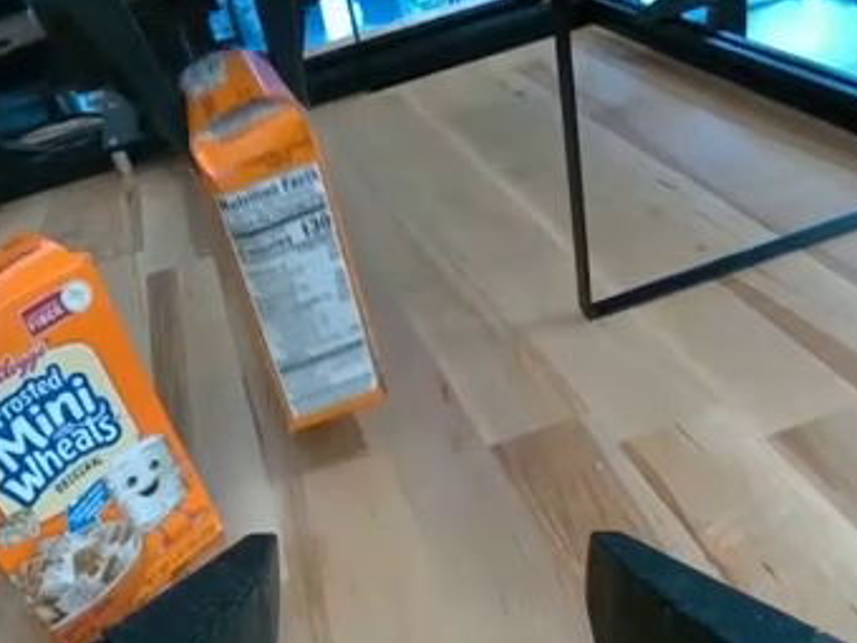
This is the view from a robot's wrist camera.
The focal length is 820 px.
From the tips of the fingers, how far forward along the approach axis is the orange box at pixel column 6, row 382 in centimetres? Number only. 13.6
How far do I shift left or right to line up with the orange box at pixel column 6, row 382 in centimetres? Number only. Positive means right. -11.8
